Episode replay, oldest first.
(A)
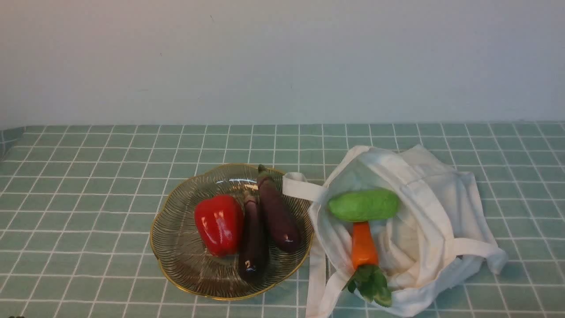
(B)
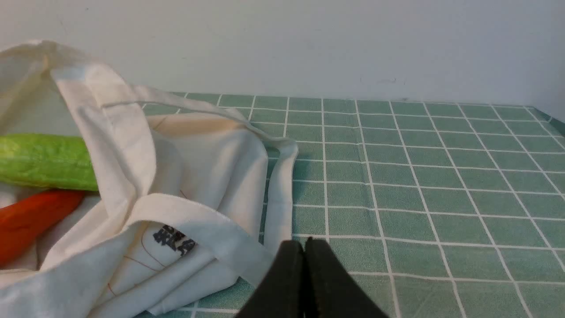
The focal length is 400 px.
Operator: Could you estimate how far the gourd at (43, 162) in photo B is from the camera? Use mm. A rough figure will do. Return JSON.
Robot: {"estimate_mm": 284}
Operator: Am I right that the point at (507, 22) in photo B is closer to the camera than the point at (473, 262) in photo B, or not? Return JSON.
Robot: {"estimate": false}
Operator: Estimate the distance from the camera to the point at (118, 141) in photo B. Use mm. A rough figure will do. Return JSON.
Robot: {"estimate_mm": 272}
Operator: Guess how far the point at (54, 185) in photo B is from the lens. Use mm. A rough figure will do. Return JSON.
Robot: {"estimate_mm": 297}
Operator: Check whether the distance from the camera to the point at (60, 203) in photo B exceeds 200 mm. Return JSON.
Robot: {"estimate": true}
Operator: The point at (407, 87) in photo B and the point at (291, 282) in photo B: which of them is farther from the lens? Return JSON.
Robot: {"estimate": "point at (407, 87) in photo B"}
